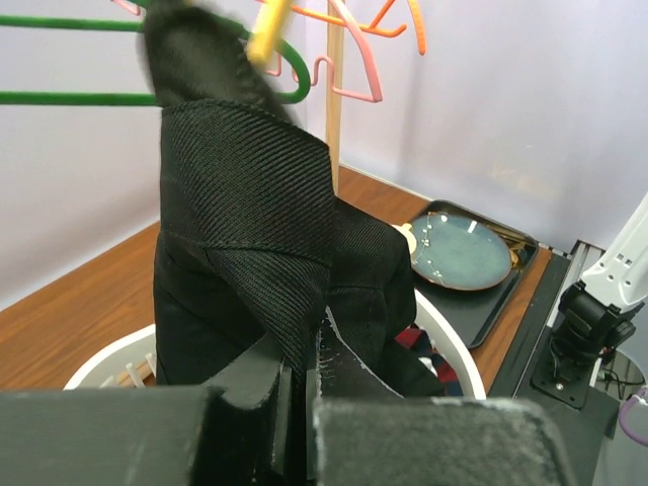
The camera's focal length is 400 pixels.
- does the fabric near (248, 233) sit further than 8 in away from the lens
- No
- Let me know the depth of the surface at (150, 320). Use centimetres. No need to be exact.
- Approximately 64 cm.
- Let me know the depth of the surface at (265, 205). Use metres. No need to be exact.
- Estimated at 0.10 m.
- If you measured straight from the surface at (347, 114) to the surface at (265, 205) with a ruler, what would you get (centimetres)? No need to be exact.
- About 97 cm.
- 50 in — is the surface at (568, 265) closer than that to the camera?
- Yes
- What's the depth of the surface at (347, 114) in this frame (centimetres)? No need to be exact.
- It's roughly 102 cm from the lens.
